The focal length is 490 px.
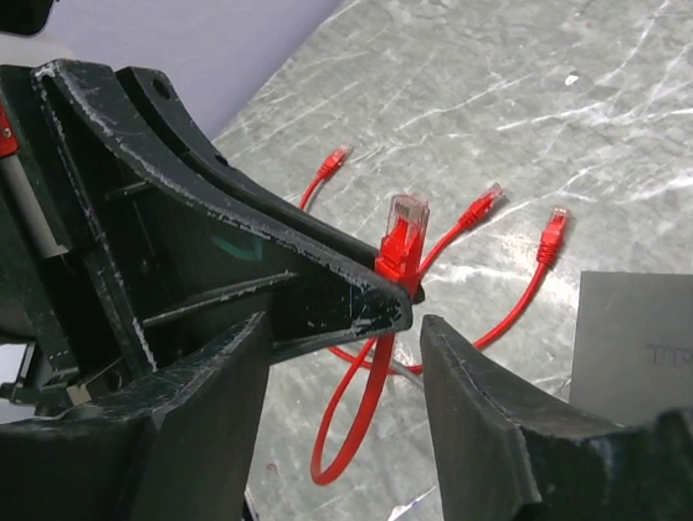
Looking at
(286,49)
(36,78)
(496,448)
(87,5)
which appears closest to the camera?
(496,448)

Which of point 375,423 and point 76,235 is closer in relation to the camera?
point 76,235

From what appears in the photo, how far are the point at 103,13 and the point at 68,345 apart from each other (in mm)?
526

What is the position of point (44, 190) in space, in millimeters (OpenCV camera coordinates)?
(-81, -19, 132)

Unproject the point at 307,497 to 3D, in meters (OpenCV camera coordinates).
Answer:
(-0.031, 0.191, 0.391)

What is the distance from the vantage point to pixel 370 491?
1.194 ft

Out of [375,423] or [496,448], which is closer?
[496,448]

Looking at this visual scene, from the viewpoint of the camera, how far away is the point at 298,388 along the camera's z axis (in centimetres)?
43.3

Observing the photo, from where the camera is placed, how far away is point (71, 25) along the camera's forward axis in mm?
531

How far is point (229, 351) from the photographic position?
0.109 m

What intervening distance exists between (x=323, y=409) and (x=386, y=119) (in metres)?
0.284

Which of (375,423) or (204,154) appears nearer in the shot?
(204,154)

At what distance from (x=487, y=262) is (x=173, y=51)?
46.0 cm

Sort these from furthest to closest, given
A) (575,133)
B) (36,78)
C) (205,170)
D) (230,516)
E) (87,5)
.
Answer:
(87,5) > (575,133) > (205,170) > (36,78) > (230,516)

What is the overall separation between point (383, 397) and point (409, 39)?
0.367m

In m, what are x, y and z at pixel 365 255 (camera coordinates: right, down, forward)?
(0.006, -0.002, 0.159)

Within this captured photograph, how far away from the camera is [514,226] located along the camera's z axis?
375 mm

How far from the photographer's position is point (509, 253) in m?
0.370

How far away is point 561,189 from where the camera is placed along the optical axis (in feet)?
1.197

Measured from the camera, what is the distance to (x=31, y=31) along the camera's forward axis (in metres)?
0.160

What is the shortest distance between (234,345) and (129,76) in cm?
9.8

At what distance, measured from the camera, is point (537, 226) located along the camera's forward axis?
1.197ft

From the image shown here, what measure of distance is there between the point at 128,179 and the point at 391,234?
8.1cm
